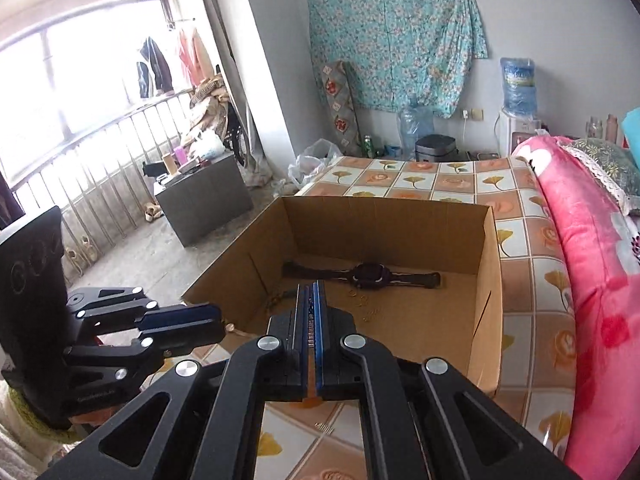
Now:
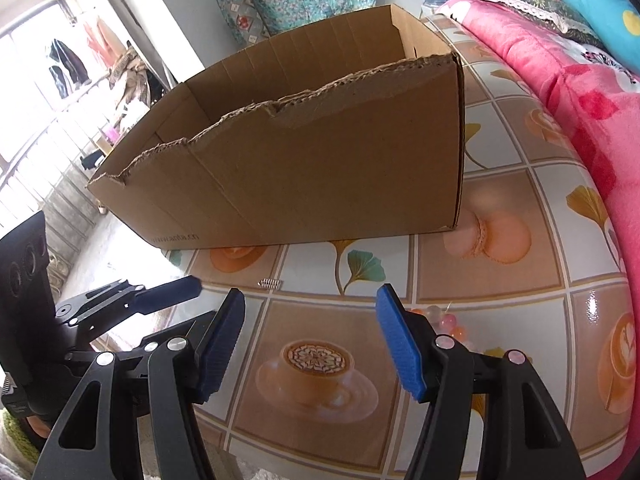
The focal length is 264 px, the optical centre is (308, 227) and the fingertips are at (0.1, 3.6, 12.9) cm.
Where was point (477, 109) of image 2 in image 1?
[518, 320]
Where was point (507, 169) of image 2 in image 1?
[514, 388]
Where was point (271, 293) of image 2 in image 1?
[324, 434]
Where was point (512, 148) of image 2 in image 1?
[526, 368]
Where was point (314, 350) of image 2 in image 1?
[343, 477]
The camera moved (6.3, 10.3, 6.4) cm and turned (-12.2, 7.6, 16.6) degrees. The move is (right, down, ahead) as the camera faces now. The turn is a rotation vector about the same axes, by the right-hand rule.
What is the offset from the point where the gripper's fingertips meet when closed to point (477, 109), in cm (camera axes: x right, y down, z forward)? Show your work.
In image 1: (518, 320)
Lens distortion: too large to triangulate
Estimated depth ≈ 20.3 cm
Right of the camera ≈ 16.7 cm
Down from the camera ≈ -11.7 cm
Offset = (right, down, depth) − fingertips = (16.7, -11.7, 20.3) − (0.1, 3.6, 12.9) = (16.6, -15.3, 7.4) cm
Between the fingers? no
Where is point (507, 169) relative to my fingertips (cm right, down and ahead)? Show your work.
In image 1: (514, 388)
Lens distortion: too large to triangulate
Estimated depth ≈ 15.4 cm
Right of the camera ≈ 15.0 cm
Down from the camera ≈ -4.4 cm
Offset = (right, down, depth) − fingertips = (15.0, -4.4, 15.4) − (0.1, 3.6, 12.9) = (14.9, -8.0, 2.5) cm
Between the fingers? no
